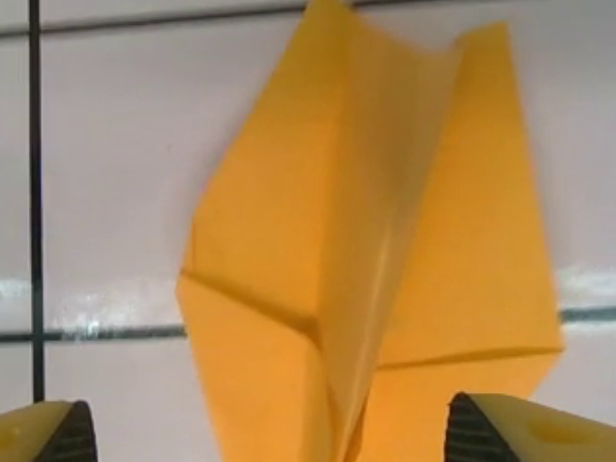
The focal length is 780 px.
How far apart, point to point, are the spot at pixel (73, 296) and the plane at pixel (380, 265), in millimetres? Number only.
98
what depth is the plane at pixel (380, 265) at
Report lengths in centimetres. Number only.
22.6
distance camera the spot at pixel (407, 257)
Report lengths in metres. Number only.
0.235
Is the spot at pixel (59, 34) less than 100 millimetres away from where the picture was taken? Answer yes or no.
No.
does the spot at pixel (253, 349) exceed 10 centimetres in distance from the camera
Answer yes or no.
Yes.
